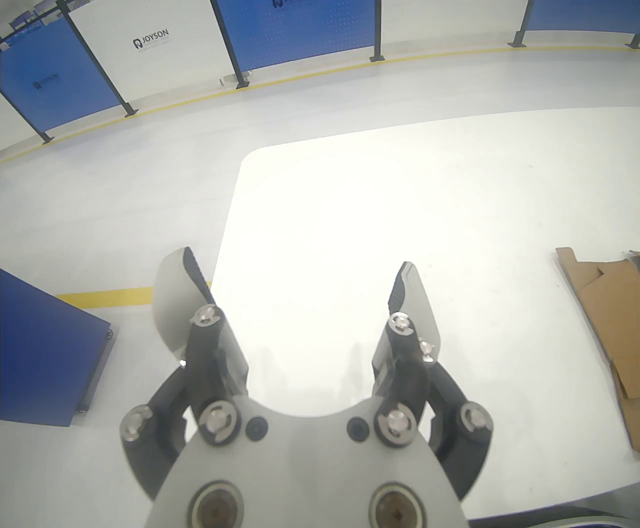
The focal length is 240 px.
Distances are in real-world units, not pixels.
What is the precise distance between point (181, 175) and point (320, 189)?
1782mm

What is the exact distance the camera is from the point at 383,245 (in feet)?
1.101

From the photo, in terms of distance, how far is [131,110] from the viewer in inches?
104.39

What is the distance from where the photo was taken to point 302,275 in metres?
0.329

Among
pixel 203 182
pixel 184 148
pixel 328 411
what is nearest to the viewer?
pixel 328 411

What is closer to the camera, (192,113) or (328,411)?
(328,411)

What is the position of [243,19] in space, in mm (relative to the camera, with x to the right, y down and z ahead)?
(-657, -2388, 2188)

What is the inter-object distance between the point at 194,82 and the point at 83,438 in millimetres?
3264

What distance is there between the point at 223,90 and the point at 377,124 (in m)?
1.990

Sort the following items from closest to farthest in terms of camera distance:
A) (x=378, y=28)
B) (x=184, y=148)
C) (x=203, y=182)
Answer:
(x=203, y=182), (x=184, y=148), (x=378, y=28)

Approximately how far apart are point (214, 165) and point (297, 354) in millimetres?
1882

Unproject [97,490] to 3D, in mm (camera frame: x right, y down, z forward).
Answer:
(-785, 836, 775)

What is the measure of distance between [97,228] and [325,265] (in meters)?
1.987

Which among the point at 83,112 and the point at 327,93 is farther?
the point at 83,112

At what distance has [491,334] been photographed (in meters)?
0.249

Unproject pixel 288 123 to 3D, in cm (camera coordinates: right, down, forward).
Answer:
(-18.3, -117.3, 197.4)

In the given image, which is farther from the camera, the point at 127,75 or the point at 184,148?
the point at 127,75

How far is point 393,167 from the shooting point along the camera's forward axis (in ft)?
1.407

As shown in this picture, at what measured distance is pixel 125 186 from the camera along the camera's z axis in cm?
184.4

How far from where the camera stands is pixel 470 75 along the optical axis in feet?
6.617

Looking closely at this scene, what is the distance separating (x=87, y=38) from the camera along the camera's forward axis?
2.135 metres

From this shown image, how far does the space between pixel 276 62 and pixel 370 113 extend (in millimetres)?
1461

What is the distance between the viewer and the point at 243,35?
7.520ft
